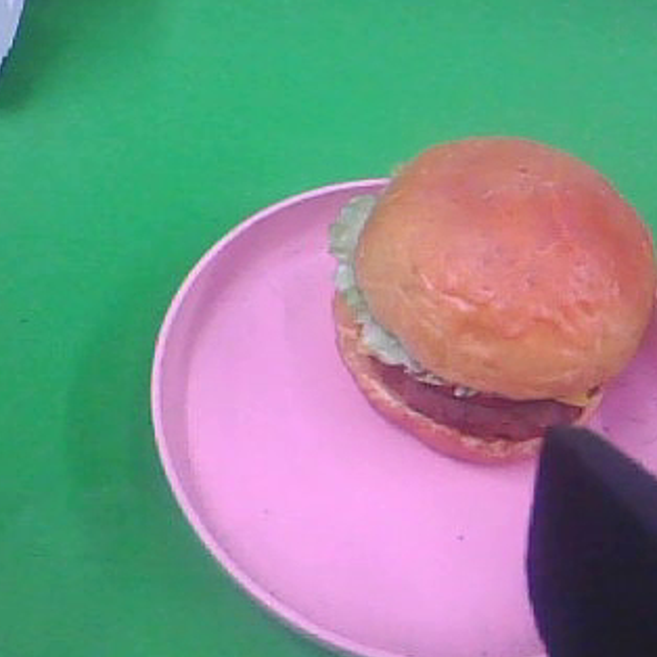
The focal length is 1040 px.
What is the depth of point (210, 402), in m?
0.409
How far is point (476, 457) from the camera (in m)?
0.385
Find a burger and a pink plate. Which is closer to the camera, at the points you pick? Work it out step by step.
Burger: at (496, 293), depth ≈ 33.1 cm
Pink plate: at (381, 545), depth ≈ 37.1 cm
Depths: 33.1 < 37.1
Closer: burger
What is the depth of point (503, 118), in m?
0.529
